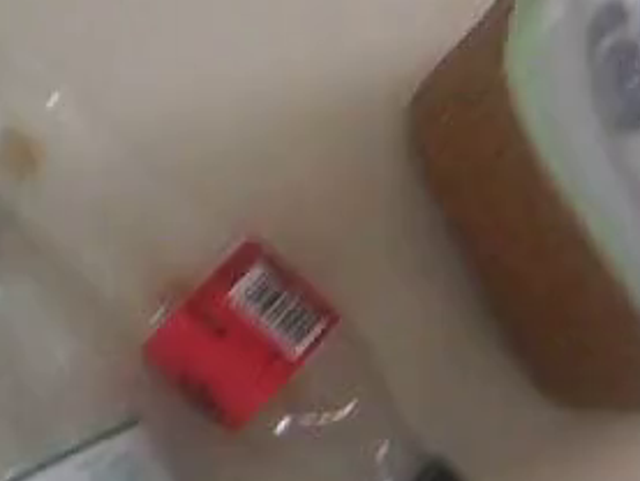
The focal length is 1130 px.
1. What's the depth of the spot at pixel (544, 1) in this frame in metres? Answer in a sentence.
The camera is 0.283 m from the spot at pixel (544, 1).
2. Say the depth of the spot at pixel (606, 204). (in metres) Tell me briefly.
0.274 m or so.
3. Now find how far the spot at pixel (77, 225) is from the spot at pixel (10, 396). (in metres) Answer in a sentence.
I'd say 0.071 m.
